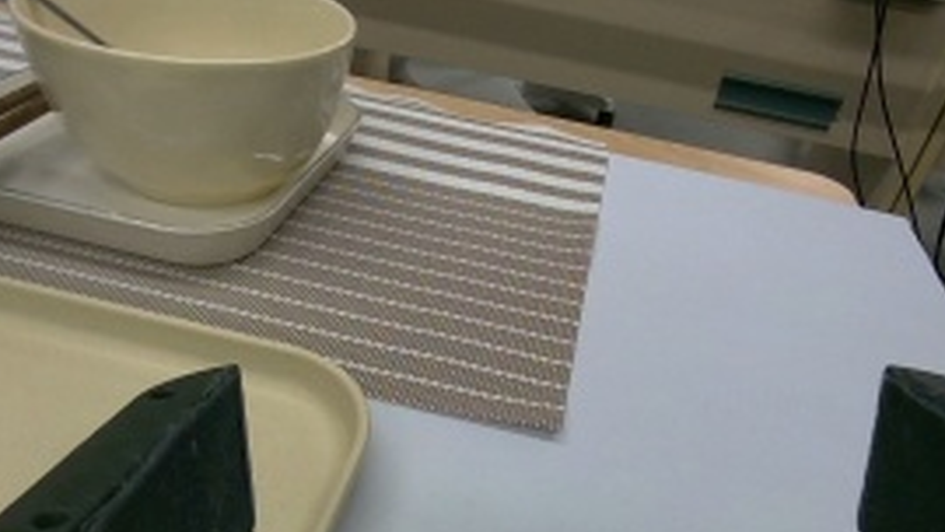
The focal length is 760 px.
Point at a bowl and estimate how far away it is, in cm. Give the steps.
Position in the image: (194, 103)
Opposite edges: (34, 72), (337, 98)
Size in pixels = sqrt((337 - 34)**2 + (98 - 72)**2) = 304 px
Actual size ~ 10.0 cm
Distance = focal length * actual size / size in pixels = 760 * 10.0 / 304 = 25.0 cm
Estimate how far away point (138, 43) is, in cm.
31.9
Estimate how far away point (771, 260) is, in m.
0.33
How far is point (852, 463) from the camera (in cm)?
23.4
